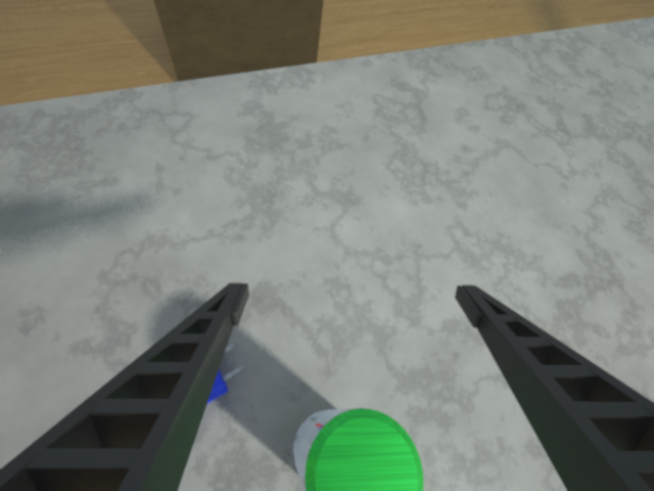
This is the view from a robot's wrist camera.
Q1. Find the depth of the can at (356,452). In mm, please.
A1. 149 mm

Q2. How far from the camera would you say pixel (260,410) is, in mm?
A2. 270 mm

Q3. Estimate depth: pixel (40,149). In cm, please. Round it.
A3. 35 cm

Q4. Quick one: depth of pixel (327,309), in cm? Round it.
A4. 31 cm

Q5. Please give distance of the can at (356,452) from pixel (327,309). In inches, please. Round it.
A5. 7 in

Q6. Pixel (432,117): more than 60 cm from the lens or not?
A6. no

